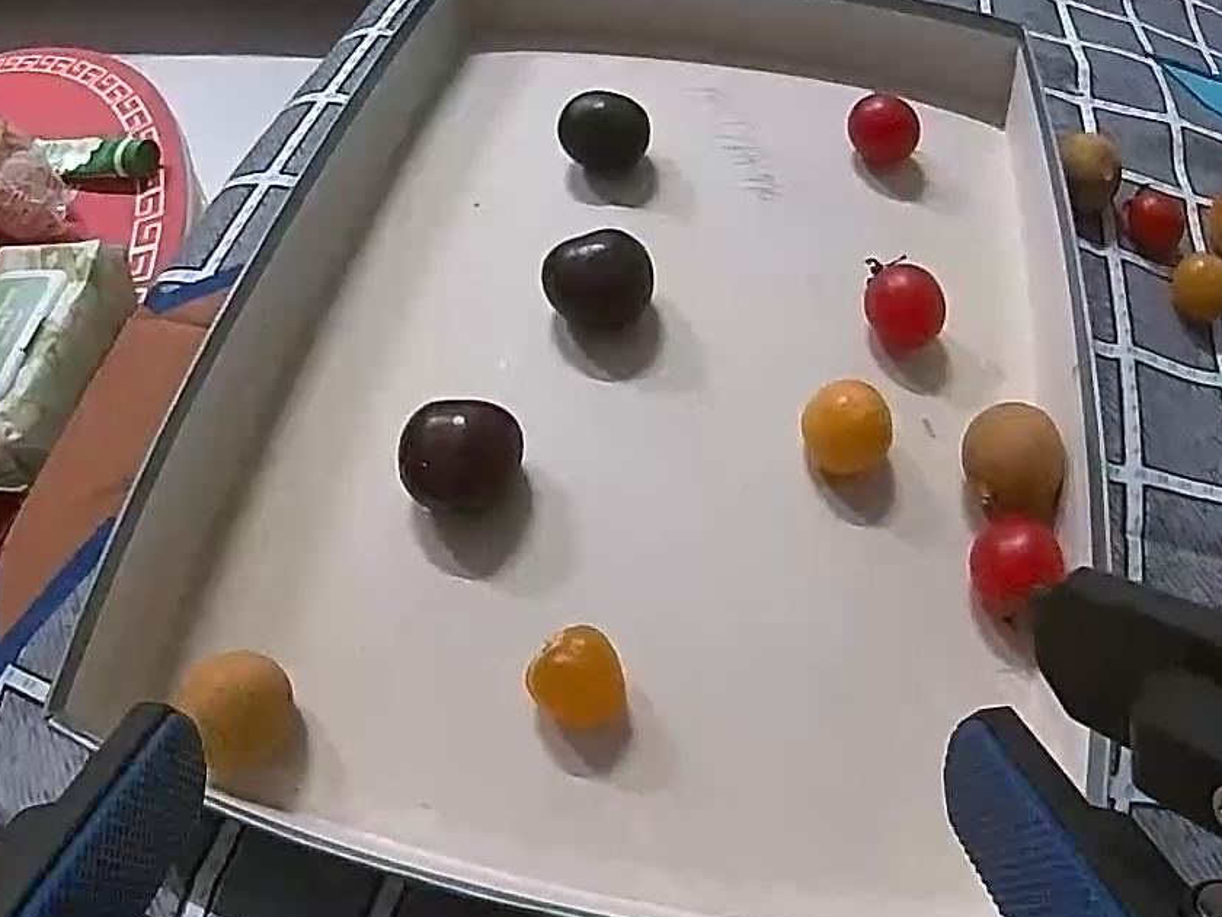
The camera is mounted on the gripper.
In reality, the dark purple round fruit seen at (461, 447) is 2.8 cm wide.
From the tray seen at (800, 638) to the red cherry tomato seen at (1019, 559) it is 5.2 cm.
